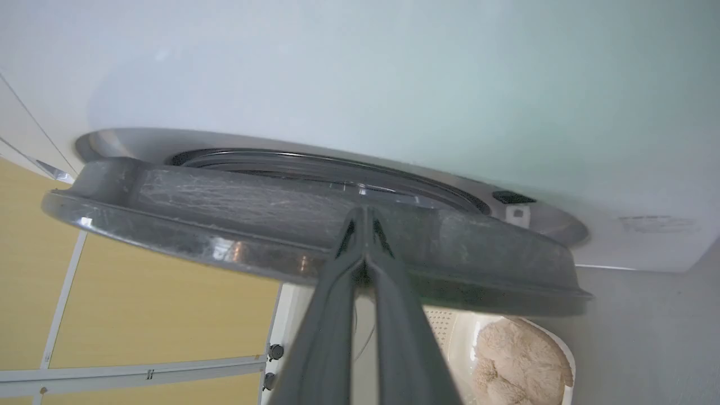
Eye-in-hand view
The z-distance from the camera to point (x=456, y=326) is 67 cm.
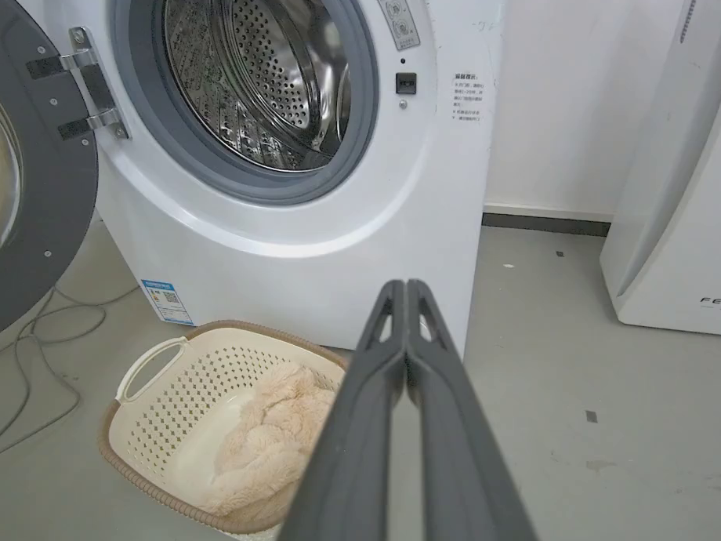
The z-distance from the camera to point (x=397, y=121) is 44 cm.
